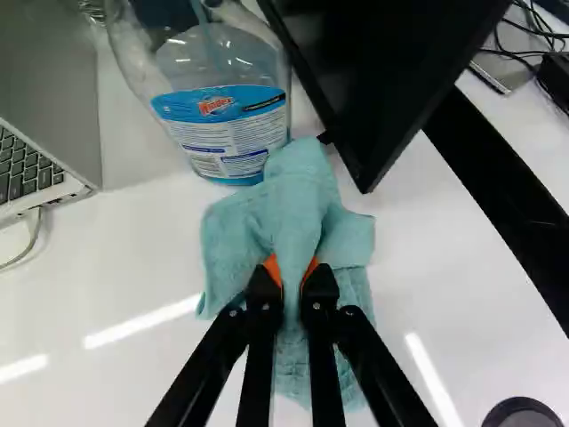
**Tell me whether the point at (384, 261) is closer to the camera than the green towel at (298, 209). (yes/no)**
No

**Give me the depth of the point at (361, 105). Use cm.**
15.2

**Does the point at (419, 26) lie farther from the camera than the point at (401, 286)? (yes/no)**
No

